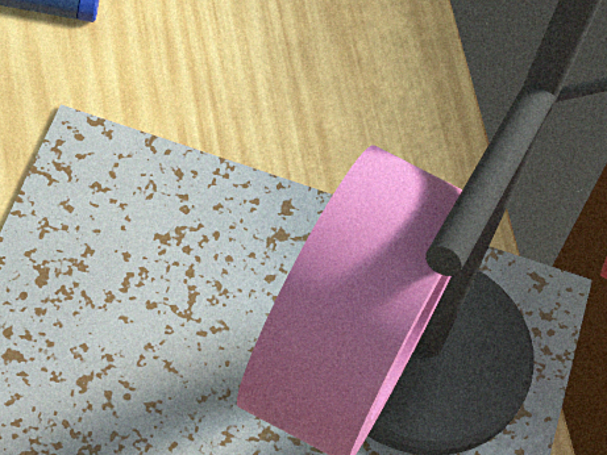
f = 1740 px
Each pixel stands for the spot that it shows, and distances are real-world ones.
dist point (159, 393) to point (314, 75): 21.7 cm
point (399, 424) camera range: 85.4 cm
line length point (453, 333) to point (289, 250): 9.8 cm
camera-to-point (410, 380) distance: 86.7 cm
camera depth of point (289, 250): 91.2 cm
